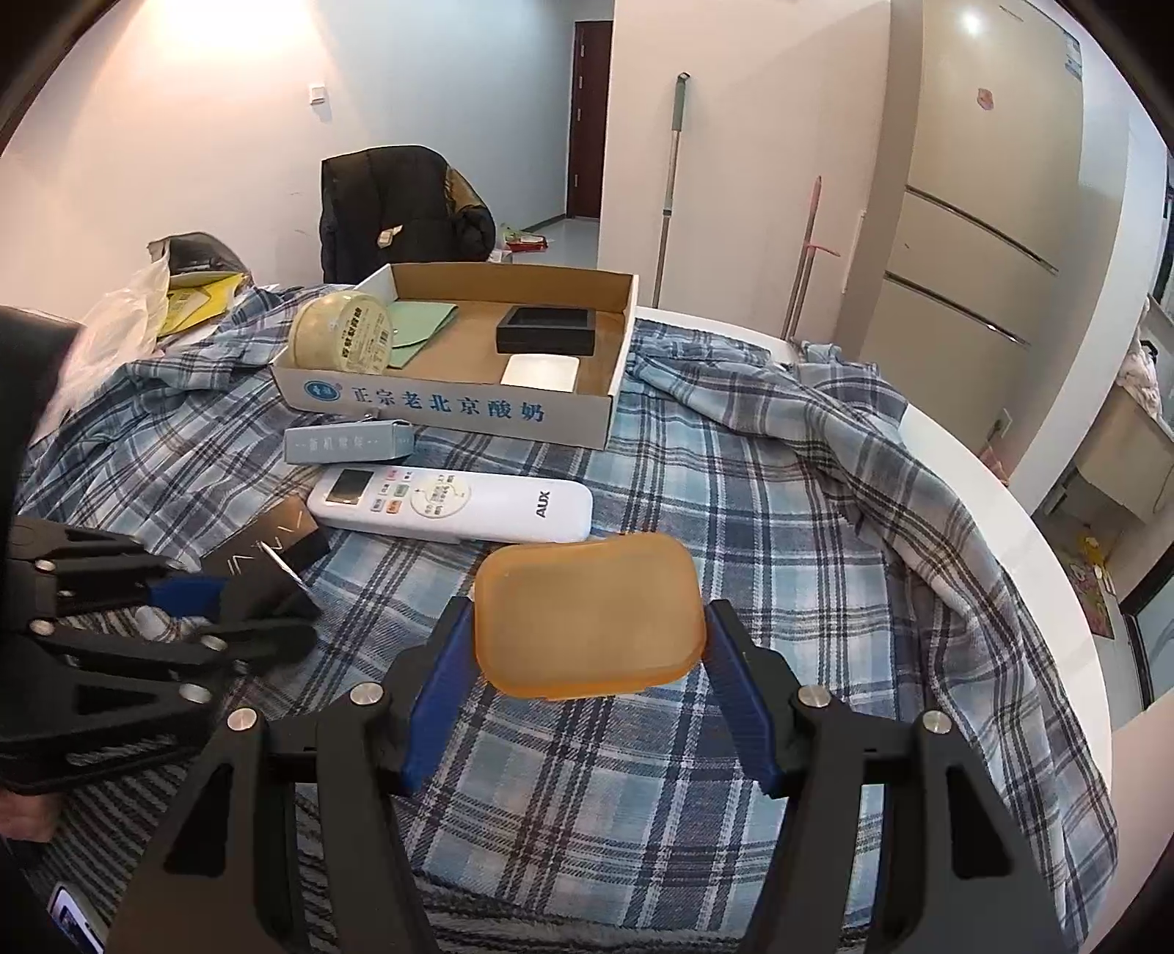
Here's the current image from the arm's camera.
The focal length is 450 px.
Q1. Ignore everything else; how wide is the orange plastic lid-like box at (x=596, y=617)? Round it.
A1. The orange plastic lid-like box at (x=596, y=617) is roughly 4 centimeters across.

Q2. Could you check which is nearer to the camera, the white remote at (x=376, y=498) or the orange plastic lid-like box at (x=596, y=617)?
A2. Weighing the white remote at (x=376, y=498) against the orange plastic lid-like box at (x=596, y=617) for camera distance, the nearer is the orange plastic lid-like box.

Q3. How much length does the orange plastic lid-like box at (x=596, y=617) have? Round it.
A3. The overall length of the orange plastic lid-like box at (x=596, y=617) works out to 6 centimeters.

